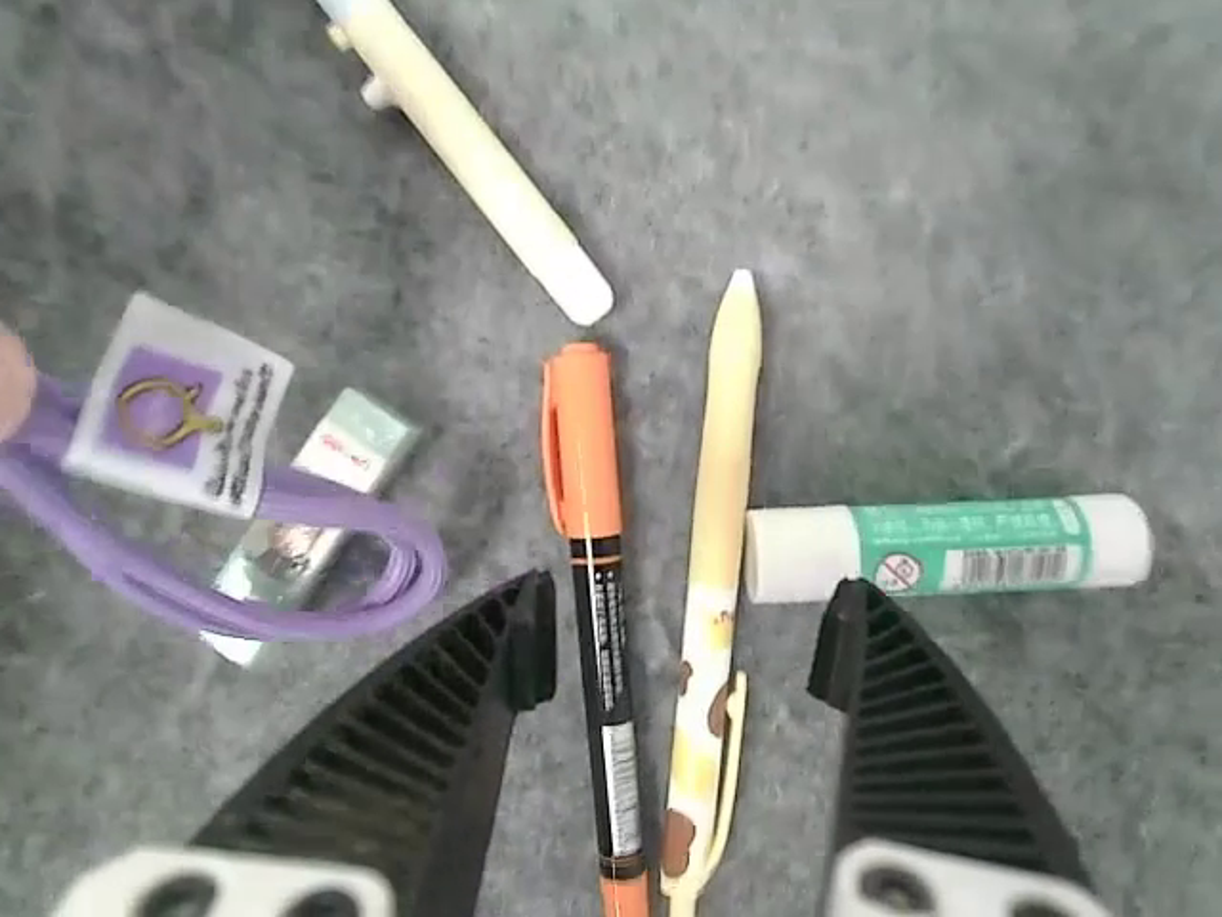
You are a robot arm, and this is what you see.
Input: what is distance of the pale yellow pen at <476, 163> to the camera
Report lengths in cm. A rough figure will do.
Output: Its depth is about 19 cm.
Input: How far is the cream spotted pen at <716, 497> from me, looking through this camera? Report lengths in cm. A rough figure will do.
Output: 18 cm from the camera.
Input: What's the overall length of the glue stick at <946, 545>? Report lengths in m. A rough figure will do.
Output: Probably 0.08 m.
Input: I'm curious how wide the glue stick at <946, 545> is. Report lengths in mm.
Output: It's about 19 mm across.
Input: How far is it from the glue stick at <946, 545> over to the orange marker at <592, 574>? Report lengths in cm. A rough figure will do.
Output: Roughly 7 cm.
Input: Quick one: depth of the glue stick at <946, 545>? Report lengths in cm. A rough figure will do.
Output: Estimated at 18 cm.
